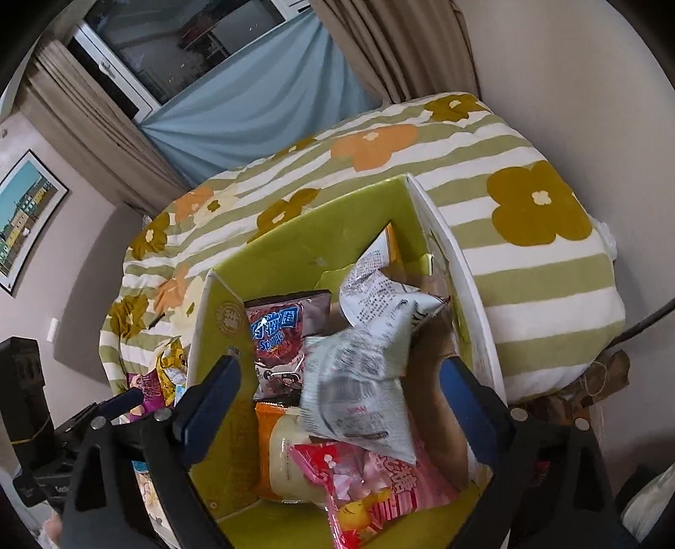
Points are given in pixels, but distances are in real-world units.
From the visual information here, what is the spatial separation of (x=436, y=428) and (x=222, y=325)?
0.249 metres

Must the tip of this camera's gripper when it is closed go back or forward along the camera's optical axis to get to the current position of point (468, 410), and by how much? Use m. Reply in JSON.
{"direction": "back", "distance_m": 0.048}

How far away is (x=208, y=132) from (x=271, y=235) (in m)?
1.421

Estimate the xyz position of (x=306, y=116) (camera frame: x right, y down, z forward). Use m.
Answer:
(-0.177, -0.931, 1.179)

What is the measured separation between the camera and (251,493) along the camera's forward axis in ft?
0.678

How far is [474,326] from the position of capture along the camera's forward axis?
13.5 cm

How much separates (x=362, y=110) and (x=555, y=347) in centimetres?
135.9

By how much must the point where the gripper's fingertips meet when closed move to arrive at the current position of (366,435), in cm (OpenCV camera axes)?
(1.6, 5.3, 1.1)

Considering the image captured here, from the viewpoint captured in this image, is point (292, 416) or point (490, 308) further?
point (490, 308)

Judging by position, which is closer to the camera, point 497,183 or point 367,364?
point 367,364

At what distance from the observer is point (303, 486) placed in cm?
18.1

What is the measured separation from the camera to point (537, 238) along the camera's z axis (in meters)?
0.409

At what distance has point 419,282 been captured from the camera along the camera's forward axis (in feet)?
0.920

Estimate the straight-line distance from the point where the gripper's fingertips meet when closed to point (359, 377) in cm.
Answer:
4.1

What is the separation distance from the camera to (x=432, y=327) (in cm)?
25.0

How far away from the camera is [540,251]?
0.398 m

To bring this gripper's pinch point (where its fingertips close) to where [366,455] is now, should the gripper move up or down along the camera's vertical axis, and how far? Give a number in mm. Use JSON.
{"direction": "down", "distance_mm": 84}

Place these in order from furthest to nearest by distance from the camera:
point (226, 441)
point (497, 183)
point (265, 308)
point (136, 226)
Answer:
point (136, 226), point (497, 183), point (265, 308), point (226, 441)

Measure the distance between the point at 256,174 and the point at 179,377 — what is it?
0.937 m

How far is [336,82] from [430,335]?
1.345 meters

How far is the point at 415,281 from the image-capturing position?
0.923 ft

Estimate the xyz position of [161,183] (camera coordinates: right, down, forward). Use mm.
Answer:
(-1063, -629, 1202)

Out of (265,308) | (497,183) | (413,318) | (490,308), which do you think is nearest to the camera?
(413,318)

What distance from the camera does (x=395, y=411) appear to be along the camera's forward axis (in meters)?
0.148

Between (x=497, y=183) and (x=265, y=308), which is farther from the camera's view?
(x=497, y=183)

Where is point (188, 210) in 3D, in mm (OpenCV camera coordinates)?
(-769, -403, 1131)

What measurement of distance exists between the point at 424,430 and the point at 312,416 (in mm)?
119
